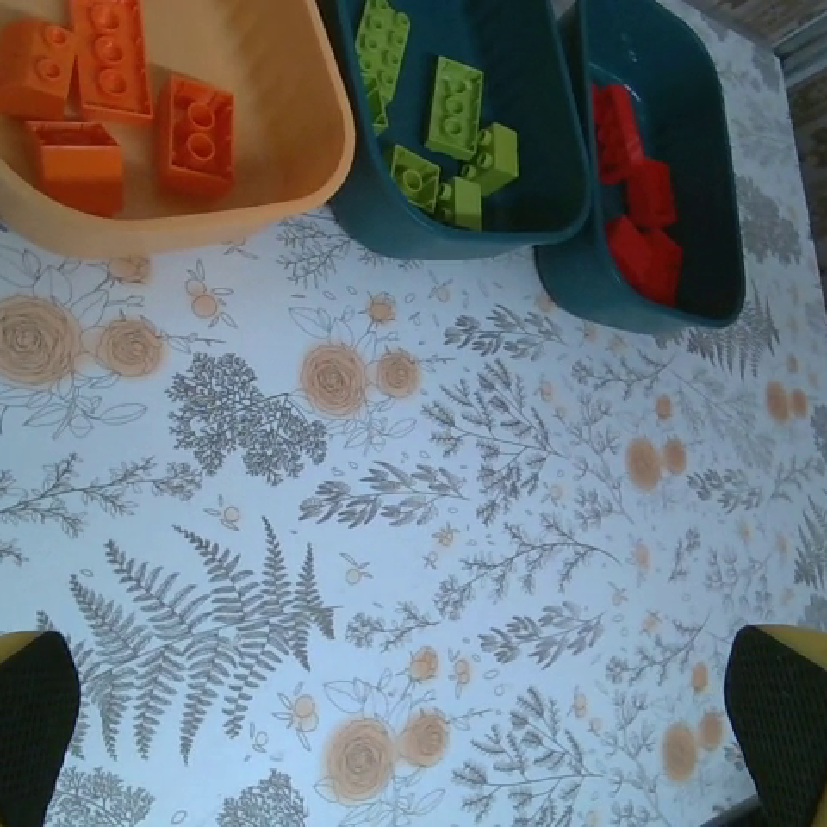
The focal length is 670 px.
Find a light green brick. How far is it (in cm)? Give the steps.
Position in the image: (493, 167)
Endpoints: (478, 152), (517, 171)
Span in pixels = √((517 - 478)² + (171 - 152)²) = 43 px
Actual span ≈ 2.7 cm
Depth = focal length × actual span / span in pixels = 670 × 2.7 / 43 = 42.1 cm
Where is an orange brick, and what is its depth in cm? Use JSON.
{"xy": [33, 50], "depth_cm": 27.2}
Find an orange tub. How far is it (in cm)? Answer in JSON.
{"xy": [255, 50], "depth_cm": 34.1}
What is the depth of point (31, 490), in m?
0.275
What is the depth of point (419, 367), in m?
0.396
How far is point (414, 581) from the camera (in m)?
0.369
